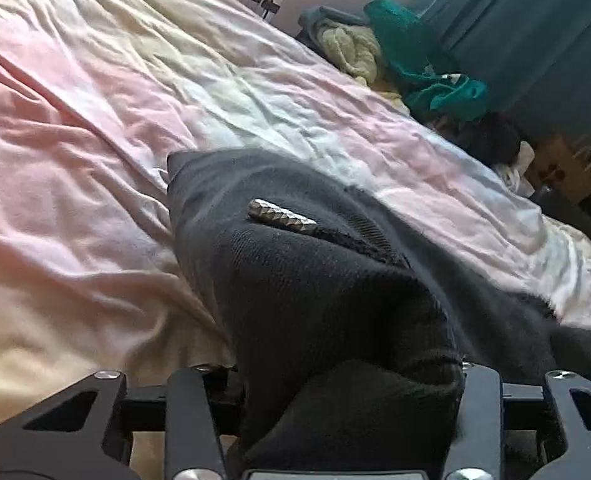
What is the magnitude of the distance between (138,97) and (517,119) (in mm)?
1930

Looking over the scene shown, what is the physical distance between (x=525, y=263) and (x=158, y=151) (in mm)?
639

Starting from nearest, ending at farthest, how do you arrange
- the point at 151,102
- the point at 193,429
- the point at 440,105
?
the point at 193,429 < the point at 151,102 < the point at 440,105

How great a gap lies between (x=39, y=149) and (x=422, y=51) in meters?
1.636

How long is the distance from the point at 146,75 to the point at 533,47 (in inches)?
72.29

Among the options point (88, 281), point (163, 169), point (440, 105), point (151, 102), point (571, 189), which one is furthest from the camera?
point (571, 189)

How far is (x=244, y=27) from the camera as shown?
2.186 feet

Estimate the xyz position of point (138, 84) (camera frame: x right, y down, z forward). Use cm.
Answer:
(-15.8, -15.3, 42.8)

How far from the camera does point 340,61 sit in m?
1.532

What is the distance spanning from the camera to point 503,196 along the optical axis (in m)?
0.851

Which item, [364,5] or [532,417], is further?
[364,5]

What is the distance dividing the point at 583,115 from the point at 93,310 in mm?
2288

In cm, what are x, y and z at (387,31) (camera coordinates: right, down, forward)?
(32.6, -76.8, 157.2)

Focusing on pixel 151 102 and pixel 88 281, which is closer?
pixel 88 281

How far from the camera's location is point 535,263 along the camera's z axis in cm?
76.7

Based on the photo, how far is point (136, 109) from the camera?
400 mm

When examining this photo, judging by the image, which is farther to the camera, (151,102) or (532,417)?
(151,102)

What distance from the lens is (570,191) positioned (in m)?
1.790

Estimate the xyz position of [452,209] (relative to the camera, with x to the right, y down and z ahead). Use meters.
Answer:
(0.240, -0.047, 0.688)

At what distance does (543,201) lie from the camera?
4.508ft

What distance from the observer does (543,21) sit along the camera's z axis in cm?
162.1

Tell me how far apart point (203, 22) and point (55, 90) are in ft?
1.073

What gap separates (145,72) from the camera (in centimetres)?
45.5
